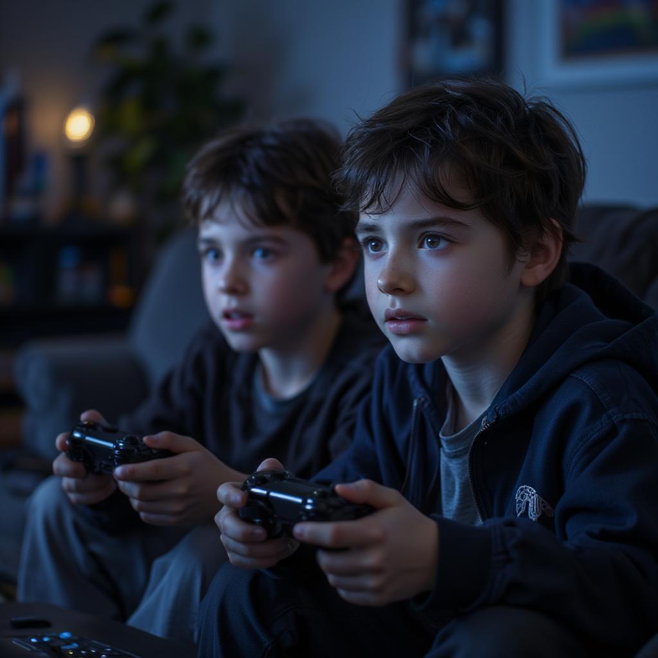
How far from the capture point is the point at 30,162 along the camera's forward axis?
3344mm

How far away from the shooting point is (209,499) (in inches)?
40.4

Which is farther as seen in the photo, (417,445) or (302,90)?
(302,90)

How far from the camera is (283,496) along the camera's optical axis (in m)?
0.71

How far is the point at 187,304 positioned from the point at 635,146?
142 cm

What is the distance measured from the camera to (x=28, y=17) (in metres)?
3.42

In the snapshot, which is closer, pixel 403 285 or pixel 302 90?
pixel 403 285

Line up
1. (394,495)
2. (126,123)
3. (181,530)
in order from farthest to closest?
(126,123), (181,530), (394,495)

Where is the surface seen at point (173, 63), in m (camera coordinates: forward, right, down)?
(3.42, -0.62, -1.06)

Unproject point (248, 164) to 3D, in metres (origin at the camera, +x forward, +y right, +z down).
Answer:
(1.28, -0.12, -0.24)

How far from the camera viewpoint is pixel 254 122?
1.44 m

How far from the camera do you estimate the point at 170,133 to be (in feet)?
11.0

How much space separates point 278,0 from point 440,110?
2.91m

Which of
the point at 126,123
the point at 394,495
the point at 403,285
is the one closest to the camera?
the point at 394,495

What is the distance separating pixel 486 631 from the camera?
64 cm

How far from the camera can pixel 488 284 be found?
85 centimetres

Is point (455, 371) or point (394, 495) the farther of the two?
point (455, 371)

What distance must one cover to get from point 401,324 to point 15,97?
2.81m

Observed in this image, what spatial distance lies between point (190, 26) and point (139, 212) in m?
0.89

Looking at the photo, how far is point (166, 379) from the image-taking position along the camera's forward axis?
56.7 inches

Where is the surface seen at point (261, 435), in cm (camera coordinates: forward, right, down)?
(127, -10, 16)

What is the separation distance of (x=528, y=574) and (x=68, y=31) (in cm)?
341

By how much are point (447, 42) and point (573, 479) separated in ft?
7.96
